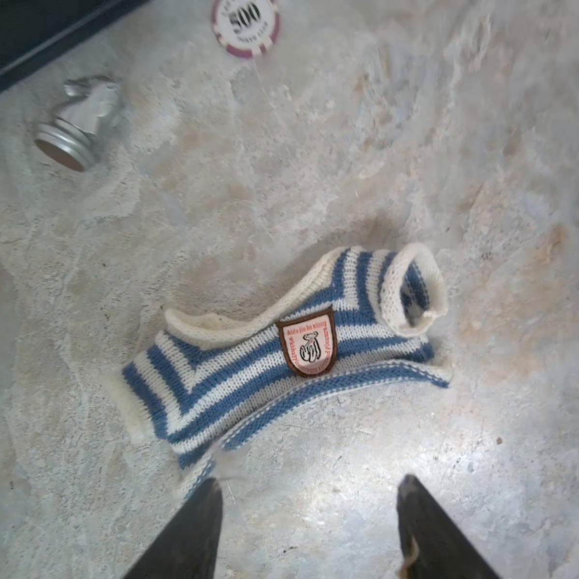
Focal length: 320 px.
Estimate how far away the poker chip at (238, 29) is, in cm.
19.1
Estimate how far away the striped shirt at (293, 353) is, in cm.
17.1
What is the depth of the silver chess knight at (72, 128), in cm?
17.5
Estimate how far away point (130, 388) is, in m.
0.173
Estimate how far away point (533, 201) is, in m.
0.201
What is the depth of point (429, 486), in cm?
20.3
